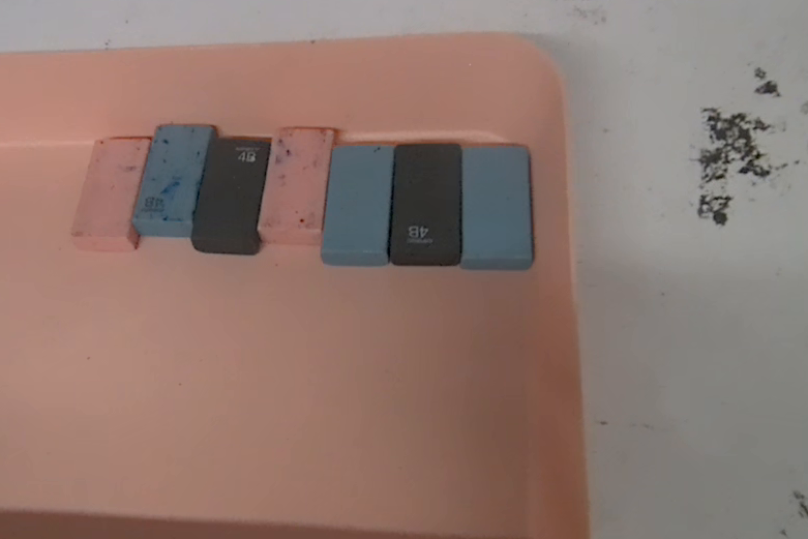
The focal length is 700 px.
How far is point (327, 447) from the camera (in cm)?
24.5
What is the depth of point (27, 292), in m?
0.278
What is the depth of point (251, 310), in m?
0.264
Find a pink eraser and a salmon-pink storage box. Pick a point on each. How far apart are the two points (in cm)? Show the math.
Pink eraser: at (302, 147), depth ≈ 27.4 cm
Salmon-pink storage box: at (171, 427), depth ≈ 25.3 cm
Offset across the image ≈ 11.1 cm
Depth offset = 27.4 - 25.3 = 2.1 cm
Straight-line distance = sqrt(offset across the image^2 + depth offset^2) = sqrt(11.1^2 + 2.1^2) = 11.3 cm
